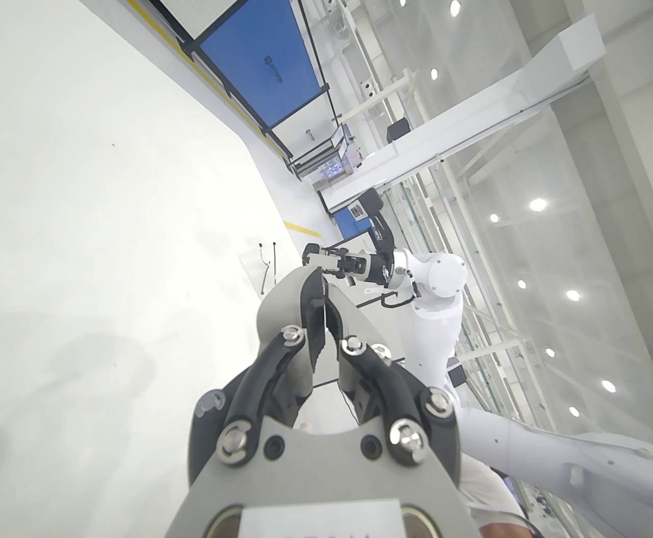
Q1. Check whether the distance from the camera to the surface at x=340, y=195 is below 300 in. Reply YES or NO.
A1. YES

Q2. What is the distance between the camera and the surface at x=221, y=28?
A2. approx. 161.6 cm

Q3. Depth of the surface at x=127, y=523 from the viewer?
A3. approx. 13.8 cm

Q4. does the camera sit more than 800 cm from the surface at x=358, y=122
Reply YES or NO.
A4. NO

